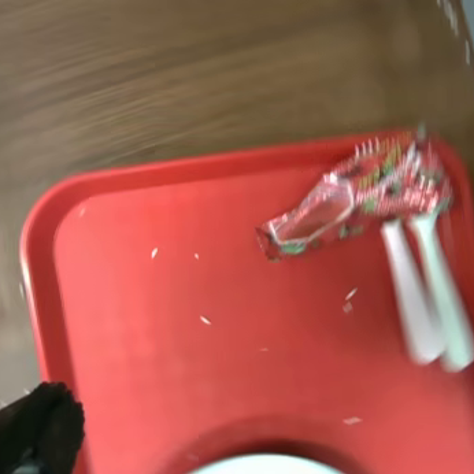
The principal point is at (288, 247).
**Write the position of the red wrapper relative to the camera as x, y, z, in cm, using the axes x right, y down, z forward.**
(6.6, -4.2, 30.1)

